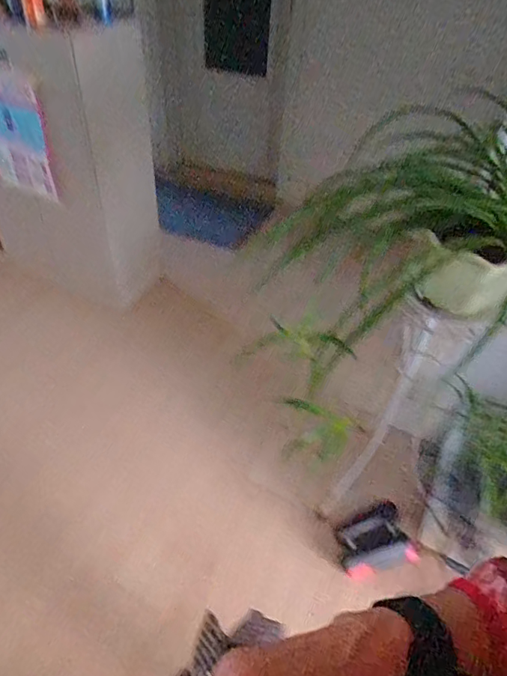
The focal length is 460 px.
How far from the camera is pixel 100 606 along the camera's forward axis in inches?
47.68

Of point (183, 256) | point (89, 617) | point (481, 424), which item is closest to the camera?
point (481, 424)

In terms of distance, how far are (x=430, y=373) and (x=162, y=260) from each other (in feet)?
3.57

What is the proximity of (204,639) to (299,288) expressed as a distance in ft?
3.19

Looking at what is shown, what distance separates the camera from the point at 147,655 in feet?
3.84

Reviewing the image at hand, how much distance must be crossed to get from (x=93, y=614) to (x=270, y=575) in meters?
0.47

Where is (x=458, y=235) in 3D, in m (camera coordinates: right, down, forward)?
(0.319, -0.161, 0.725)

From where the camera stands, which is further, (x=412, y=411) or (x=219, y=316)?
(x=219, y=316)

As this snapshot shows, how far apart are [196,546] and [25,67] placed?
4.773ft

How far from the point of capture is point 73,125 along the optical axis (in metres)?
1.37

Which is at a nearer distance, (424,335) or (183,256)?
(424,335)

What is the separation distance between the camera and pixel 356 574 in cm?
124.9

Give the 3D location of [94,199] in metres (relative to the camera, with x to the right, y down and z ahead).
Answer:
(-0.542, -0.473, 1.541)

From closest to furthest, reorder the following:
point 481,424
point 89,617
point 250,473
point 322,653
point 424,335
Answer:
1. point 322,653
2. point 424,335
3. point 481,424
4. point 89,617
5. point 250,473

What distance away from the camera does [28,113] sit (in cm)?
139.9

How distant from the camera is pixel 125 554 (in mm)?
1269

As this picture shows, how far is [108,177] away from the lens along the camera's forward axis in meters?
1.48

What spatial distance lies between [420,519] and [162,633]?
2.411 ft

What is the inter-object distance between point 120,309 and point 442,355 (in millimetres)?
1370

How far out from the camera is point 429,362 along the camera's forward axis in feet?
3.06

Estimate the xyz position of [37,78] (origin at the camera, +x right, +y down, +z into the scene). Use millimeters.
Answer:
(-634, -762, 1308)

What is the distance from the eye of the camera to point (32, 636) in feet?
3.81

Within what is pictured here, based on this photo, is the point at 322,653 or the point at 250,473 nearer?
the point at 322,653
